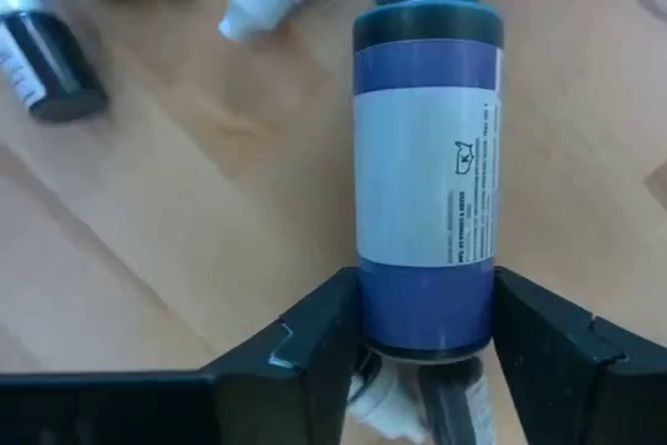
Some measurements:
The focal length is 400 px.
Compared with the dark bottle at pixel x=51, y=76, the jaws are further to the right in the image.
The horizontal direction the white cap at pixel x=383, y=408 must move in the image to reach the dark bottle at pixel x=51, y=76 is left.
From the blue-tipped bottle at pixel x=426, y=41, the spot where the white cap at pixel x=383, y=408 is lies, in the camera's frame, 0.009 m left, 0.081 m down and 0.021 m forward.
best vertical move in the frame to get closer to the dark bottle at pixel x=51, y=76: up
